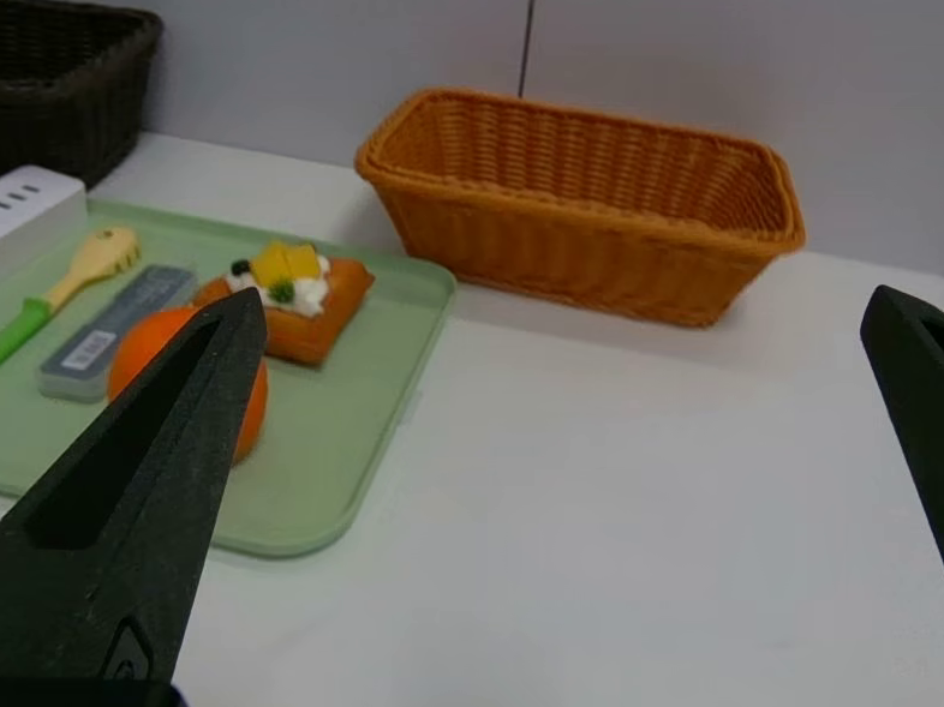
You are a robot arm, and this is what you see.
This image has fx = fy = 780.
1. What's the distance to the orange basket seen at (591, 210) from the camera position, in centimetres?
47.2
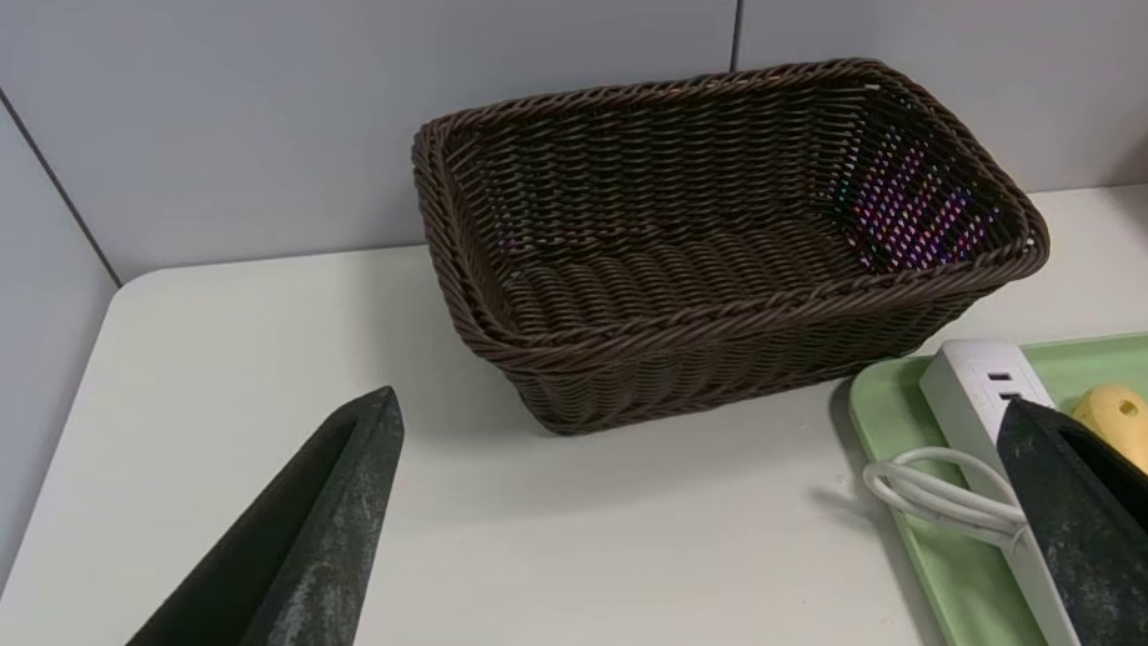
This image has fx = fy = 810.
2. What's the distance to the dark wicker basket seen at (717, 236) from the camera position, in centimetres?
52.8
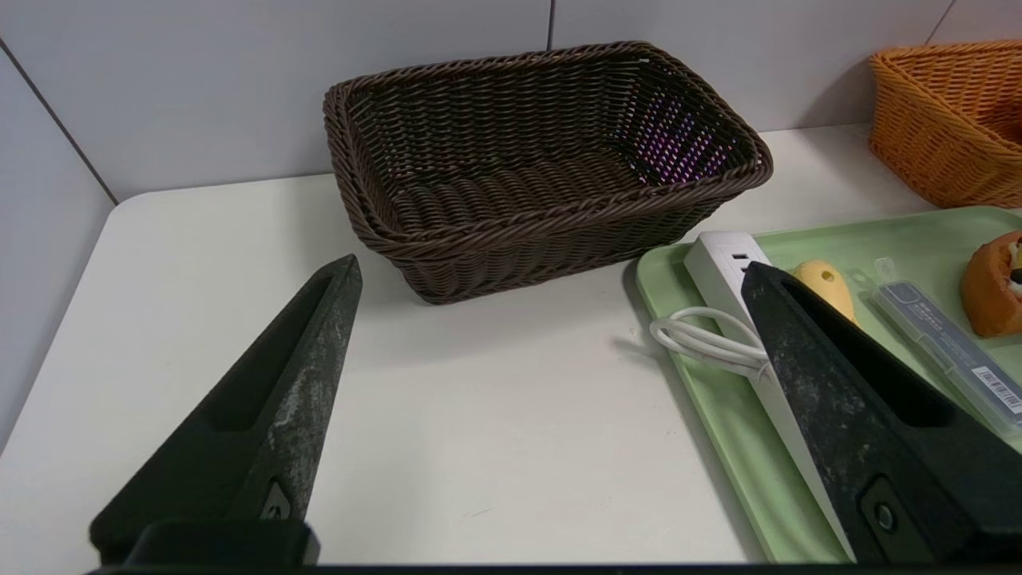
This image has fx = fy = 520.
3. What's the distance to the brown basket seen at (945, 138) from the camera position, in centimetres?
45.0
